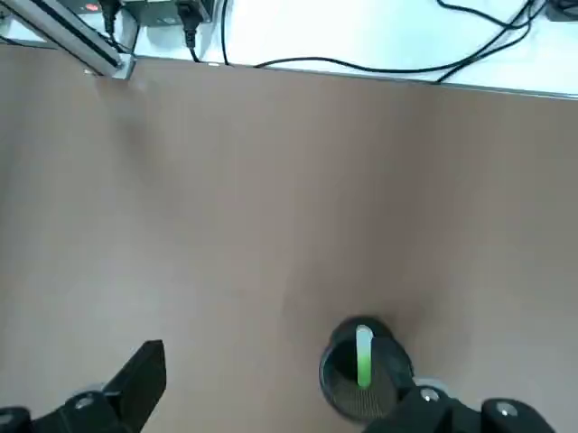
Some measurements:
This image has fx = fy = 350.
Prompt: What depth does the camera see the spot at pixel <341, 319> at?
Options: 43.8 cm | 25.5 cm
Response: 43.8 cm

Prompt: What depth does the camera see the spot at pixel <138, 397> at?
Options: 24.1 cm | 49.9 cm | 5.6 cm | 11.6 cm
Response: 11.6 cm

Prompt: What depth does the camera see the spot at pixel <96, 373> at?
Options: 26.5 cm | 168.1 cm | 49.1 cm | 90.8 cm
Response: 49.1 cm

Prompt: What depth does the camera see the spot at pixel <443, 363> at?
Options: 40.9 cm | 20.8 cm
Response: 40.9 cm

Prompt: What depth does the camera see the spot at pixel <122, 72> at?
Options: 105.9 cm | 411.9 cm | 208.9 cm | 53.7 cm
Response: 53.7 cm

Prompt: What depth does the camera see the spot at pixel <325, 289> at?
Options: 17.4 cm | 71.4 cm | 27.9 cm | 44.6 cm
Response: 44.6 cm

